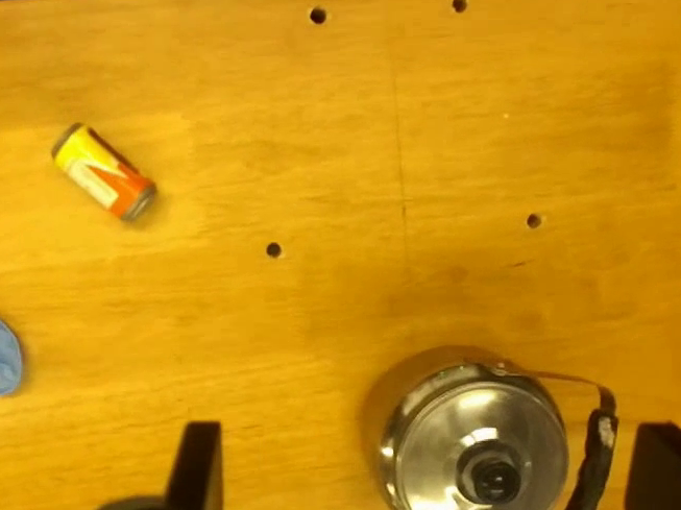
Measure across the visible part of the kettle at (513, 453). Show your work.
Real size ≈ 14.1 cm
Opposite edges: (385, 497), (617, 419)
Size in the image = √((617 − 385)² + (497 − 419)²) = 245 px
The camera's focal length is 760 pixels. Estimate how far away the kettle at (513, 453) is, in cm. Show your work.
Distance from the camera = focal length × real size ÷ size in the image = 760 × 14.1 ÷ 245 = 43.7 cm
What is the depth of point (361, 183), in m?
0.452
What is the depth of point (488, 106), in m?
0.447
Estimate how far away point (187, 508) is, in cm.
12.4
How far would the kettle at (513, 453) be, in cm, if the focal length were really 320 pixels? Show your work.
Distance from the camera = focal length × real size ÷ size in the image = 320 × 14.1 ÷ 245 = 18.4 cm
